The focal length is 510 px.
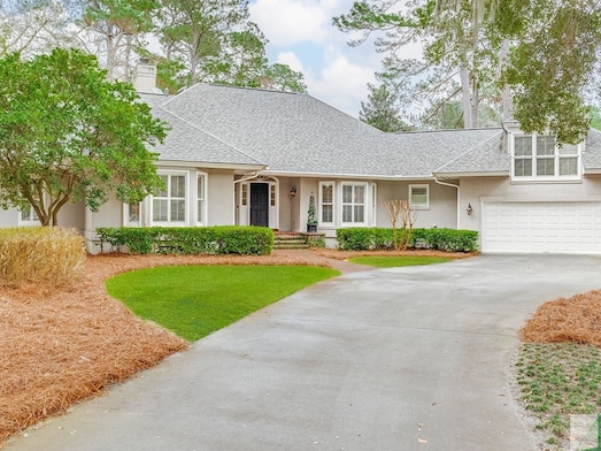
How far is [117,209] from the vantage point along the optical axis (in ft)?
52.9

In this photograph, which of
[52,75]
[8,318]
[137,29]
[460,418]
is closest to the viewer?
[460,418]

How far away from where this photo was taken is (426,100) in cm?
3374

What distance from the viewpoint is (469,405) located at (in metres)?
4.43

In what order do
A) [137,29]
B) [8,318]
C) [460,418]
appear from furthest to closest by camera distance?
[137,29], [8,318], [460,418]

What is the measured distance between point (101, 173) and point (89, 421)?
9.68 metres

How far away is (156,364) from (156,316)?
2.18 meters

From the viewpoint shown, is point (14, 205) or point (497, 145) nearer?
point (14, 205)

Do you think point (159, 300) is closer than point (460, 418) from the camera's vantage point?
No

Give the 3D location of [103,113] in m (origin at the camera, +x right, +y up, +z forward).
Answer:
(-4.74, 2.71, 12.49)

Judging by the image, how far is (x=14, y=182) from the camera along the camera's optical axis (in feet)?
43.0

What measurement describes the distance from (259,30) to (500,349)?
30267 mm

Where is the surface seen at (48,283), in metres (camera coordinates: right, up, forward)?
(-4.27, -0.98, 8.86)

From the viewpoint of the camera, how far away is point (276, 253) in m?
17.0

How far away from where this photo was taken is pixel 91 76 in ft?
41.6

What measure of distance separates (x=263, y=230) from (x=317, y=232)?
4.49 meters

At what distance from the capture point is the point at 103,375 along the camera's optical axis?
4.97 m

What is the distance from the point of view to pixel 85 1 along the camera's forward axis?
2798 cm

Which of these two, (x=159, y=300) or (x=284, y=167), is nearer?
(x=159, y=300)

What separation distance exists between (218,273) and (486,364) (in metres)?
7.94

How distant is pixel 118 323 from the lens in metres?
6.89

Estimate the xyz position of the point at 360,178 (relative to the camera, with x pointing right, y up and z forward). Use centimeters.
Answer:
(246, 192, 2091)

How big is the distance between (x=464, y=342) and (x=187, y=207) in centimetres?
1188
